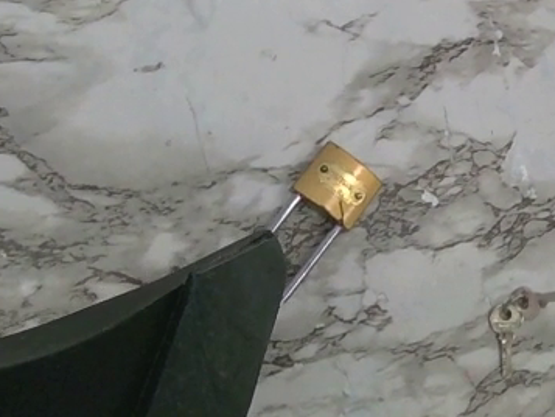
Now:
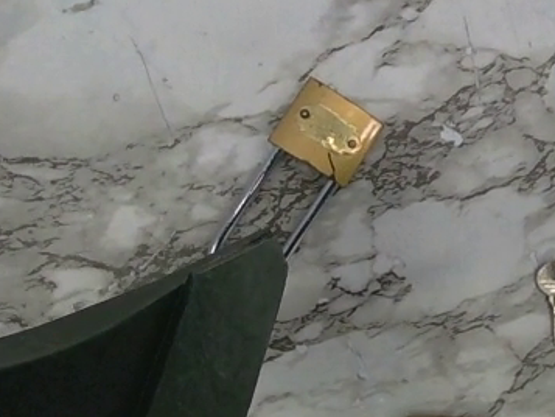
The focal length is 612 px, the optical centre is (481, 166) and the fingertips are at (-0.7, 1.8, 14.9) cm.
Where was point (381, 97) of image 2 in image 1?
[378, 162]
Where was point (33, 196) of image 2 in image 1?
[88, 218]
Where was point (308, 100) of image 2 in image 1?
[327, 158]
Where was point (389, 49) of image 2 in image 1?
[387, 125]
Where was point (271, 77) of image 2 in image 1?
[294, 138]
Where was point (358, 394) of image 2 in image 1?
[342, 409]
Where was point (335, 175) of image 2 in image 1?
[343, 219]
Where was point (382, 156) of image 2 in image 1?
[375, 209]
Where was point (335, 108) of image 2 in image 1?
[347, 166]
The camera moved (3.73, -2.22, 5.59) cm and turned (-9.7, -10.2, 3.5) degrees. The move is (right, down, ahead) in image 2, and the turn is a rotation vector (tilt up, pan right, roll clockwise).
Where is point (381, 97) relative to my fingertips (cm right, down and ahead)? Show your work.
In image 1: (378, 162)
Lens distortion: small
Without the rotation = (378, 162) rotated by (9.7, 10.2, -3.5) degrees = (484, 61)
Disparity in x = 484 - 381 = 103 px
Pixels from centre = 484 - 481 = 3 px
Depth = (focal length * move right - pixels from centre * move ahead) / disparity = (612 * 3.73 - 3 * 5.59) / 103 = (2282.76 - 16.77) / 103 = 2265.99 / 103 = 22.0 cm
Right of the camera = (x - centre x) * depth / focal length = (381 - 481) * 22.0 / 612 = -3.6 cm
Down from the camera = (y - centre y) * depth / focal length = (97 - 166) * 22.0 / 612 = -2.5 cm
From the fingertips = (right, down, depth) - fingertips = (-3.6, -2.5, 22.0) - (-0.7, 1.8, 14.9) = (-2.9, -4.3, 7.1) cm
Is that point where the fingertips would close? no
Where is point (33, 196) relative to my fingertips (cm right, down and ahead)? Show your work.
In image 1: (88, 218)
Lens distortion: small
Without the rotation = (88, 218) rotated by (9.7, 10.2, -3.5) degrees = (229, 133)
Disparity in x = 229 - 33 = 196 px
Pixels from centre = 229 - 481 = -252 px
Depth = (focal length * move right - pixels from centre * move ahead) / disparity = (612 * 3.73 - (-252) * 5.59) / 196 = (2282.76 - (-1408.68)) / 196 = 3691.44 / 196 = 18.8 cm
Right of the camera: about -14.0 cm
Down from the camera: about 0.9 cm
From the fingertips = (right, down, depth) - fingertips = (-14.0, 0.9, 18.8) - (-0.7, 1.8, 14.9) = (-13.3, -0.9, 3.9) cm
Is that point where the fingertips would close? no
